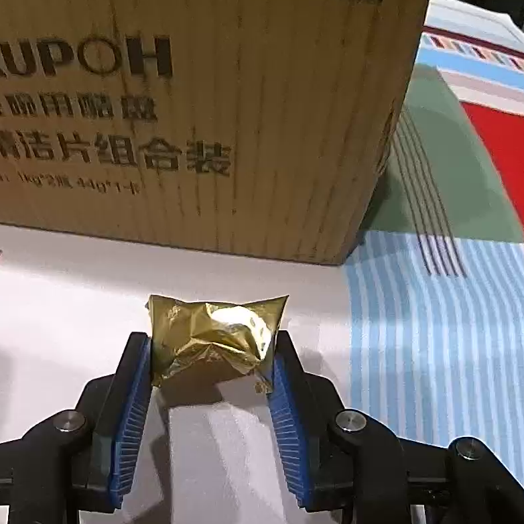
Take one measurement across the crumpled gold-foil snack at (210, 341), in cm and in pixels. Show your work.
Real size ≈ 3.4 cm
Edges: (152, 341), (272, 342)
Size in pixels = √((272 − 152)² + (342 − 341)²) = 120 px
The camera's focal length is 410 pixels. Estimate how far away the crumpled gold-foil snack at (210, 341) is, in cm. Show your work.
Distance from the camera = focal length × real size / size in pixels = 410 × 3.4 / 120 = 11.6 cm
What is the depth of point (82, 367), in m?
0.136
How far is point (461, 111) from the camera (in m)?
0.240
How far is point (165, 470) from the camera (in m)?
0.113
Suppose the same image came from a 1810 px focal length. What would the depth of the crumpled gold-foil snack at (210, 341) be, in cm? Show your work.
Distance from the camera = focal length × real size / size in pixels = 1810 × 3.4 / 120 = 51.3 cm
